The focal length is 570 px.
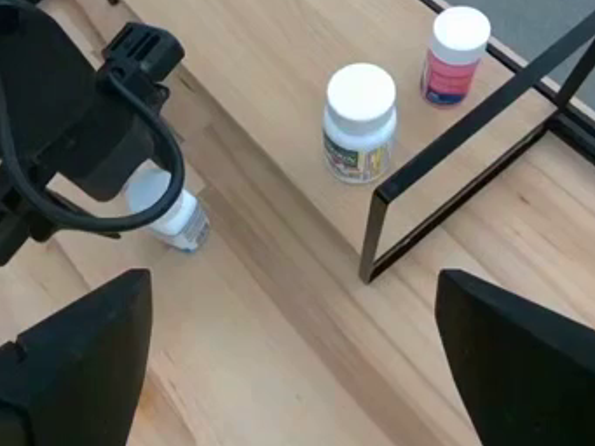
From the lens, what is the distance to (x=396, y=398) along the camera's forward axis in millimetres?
434

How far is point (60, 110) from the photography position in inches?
9.57

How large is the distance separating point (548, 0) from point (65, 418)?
177.6cm

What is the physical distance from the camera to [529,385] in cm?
8.2

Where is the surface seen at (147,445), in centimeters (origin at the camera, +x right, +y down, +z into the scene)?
(-11.5, 16.9, 43.0)

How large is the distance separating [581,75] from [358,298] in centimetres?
23.1

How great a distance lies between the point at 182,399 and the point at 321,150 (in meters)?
0.225

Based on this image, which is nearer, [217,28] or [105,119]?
[105,119]

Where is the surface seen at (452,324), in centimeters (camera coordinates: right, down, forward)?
(2.7, 1.8, 10.4)

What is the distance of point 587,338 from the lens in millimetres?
81

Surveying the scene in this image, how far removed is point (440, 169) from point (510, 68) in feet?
0.414

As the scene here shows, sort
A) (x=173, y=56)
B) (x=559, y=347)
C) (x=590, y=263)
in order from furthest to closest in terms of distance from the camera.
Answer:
(x=590, y=263)
(x=173, y=56)
(x=559, y=347)

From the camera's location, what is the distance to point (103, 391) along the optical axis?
0.079 meters

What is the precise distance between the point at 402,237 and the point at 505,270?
0.095 metres

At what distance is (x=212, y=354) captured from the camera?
452 mm

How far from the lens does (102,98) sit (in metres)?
0.278

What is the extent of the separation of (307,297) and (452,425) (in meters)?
0.140

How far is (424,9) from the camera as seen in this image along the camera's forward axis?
498 mm

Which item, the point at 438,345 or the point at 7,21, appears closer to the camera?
the point at 7,21

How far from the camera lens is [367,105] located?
0.362 m

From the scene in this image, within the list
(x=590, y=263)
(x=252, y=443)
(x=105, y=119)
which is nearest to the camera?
(x=105, y=119)

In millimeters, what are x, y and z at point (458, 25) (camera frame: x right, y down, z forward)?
(110, -137, 396)
